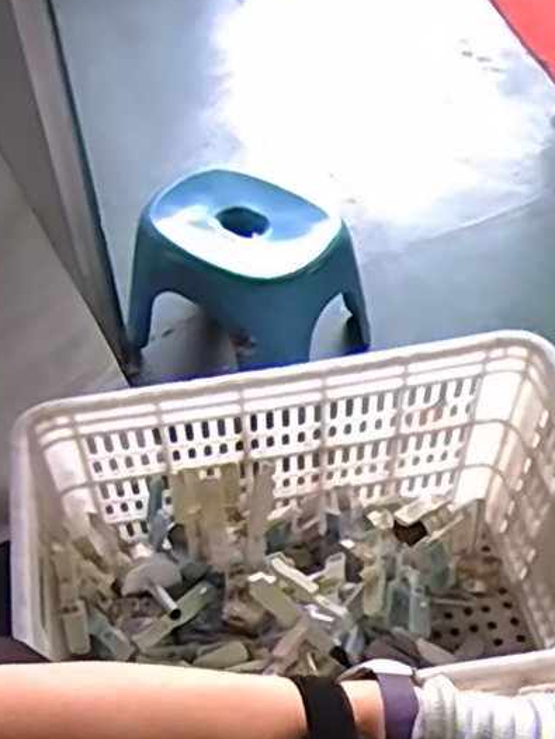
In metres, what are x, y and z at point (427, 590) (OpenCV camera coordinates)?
(0.160, 0.234, 0.927)

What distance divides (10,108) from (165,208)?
0.879 feet

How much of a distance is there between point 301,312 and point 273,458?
270 mm

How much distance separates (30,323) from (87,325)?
0.066 meters

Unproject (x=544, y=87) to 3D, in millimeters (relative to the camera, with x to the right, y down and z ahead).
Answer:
(470, -486, 1716)

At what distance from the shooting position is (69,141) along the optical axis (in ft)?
3.260

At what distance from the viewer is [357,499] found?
1006mm

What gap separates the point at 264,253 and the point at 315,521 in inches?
16.33

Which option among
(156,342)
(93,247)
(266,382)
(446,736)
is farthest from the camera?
(156,342)

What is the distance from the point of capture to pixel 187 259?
119.8 cm

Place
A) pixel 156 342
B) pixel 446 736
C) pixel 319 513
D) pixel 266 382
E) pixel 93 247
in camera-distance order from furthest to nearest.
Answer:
pixel 156 342
pixel 93 247
pixel 319 513
pixel 266 382
pixel 446 736

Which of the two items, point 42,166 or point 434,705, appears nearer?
point 434,705

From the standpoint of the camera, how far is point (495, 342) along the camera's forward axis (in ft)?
2.899

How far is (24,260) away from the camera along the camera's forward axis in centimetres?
104.5

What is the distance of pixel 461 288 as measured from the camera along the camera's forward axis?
55.61 inches

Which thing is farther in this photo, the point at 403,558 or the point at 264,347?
the point at 264,347

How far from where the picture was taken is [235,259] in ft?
4.009

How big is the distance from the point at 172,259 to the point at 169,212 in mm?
59

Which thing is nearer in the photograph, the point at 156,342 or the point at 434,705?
the point at 434,705

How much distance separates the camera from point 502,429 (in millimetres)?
977

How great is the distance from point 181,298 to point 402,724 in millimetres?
949

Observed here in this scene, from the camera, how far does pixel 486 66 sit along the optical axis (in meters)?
1.794

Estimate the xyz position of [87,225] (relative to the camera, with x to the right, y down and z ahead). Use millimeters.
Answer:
(-222, -164, 1081)
